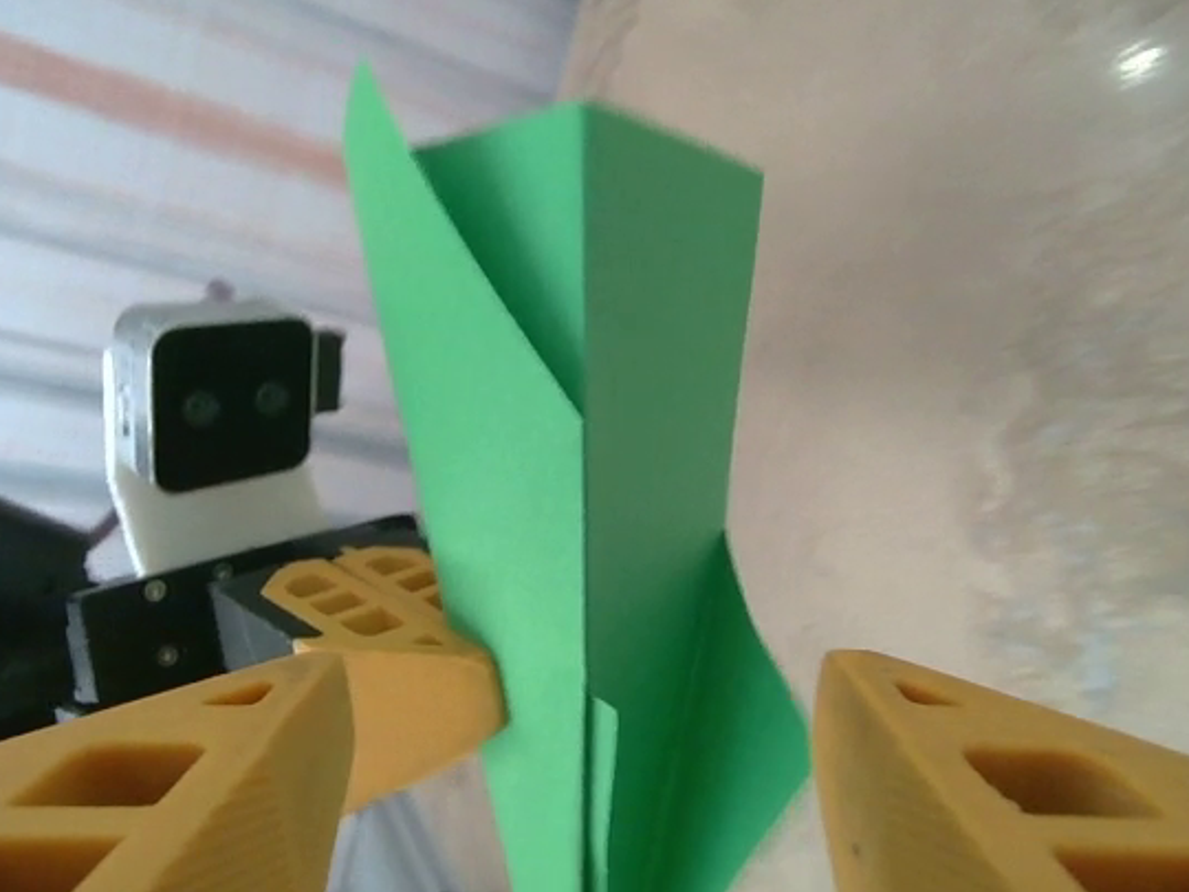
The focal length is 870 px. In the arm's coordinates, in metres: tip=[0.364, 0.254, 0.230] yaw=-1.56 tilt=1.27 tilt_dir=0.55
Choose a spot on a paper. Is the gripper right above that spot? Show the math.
Paper: pixel (562, 256)
Where the gripper would land: right of the image
Offset right in the image ≈ -0.018 m
Offset up in the image ≈ 0.072 m
Image right, in the arm's axes = (cos(yaw), sin(yaw)) = (cos(-1.56), sin(-1.56)) = (0.011, -1.000)
Image up, in the arm's axes = (-sin(yaw), cos(yaw)) = (1.000, 0.011)
Move = offset right · image right + offset up · image up = -0.018 · (0.011, -1.000) + 0.072 · (1.000, 0.011) = (0.072, 0.019) m
Target = tip + move = (0.364, 0.254) + (0.072, 0.019) = (0.436, 0.273) m
Length of the move = √(0.072² + 0.019²) = 0.074 m
Lined up (within 0.02 m)? 0.074 ≥ 0.02, so no
